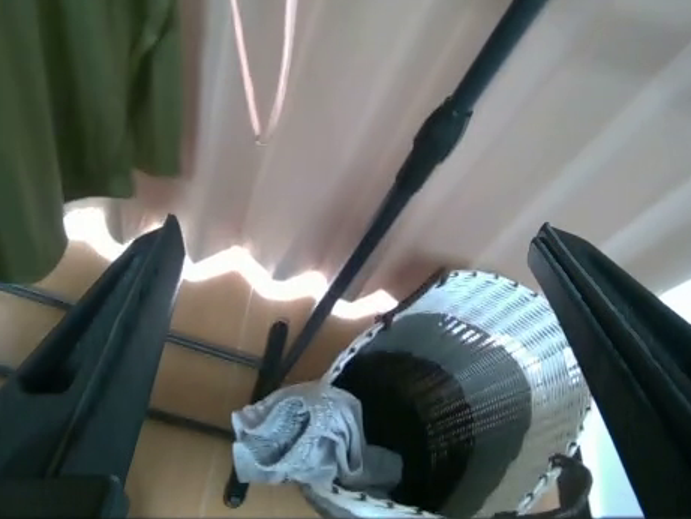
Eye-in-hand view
In the comparison between the surface at (418,426) and the surface at (332,413), the closer to the camera is the surface at (332,413).
Along the camera's viewing axis, the surface at (314,290) is 1157mm out.
The estimated distance from the surface at (332,437) to the surface at (418,426) is 558mm.
As for the surface at (276,461) and the surface at (346,101), the farther away is the surface at (346,101).
Of the surface at (332,437) and the surface at (661,242), the camera is closer to the surface at (332,437).
